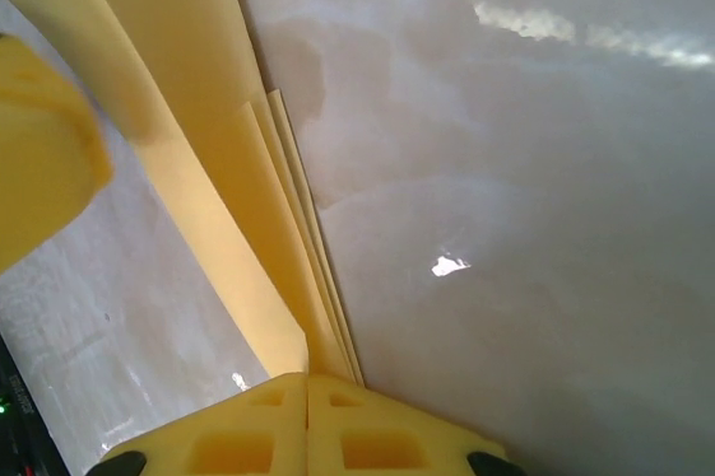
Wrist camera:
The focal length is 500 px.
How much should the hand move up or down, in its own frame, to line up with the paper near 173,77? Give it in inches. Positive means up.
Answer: 2.2
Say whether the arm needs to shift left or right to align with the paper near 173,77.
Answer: left
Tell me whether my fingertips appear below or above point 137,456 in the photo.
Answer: above
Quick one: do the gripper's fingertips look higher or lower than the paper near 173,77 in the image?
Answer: lower
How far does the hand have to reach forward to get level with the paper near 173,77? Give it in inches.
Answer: 0.5
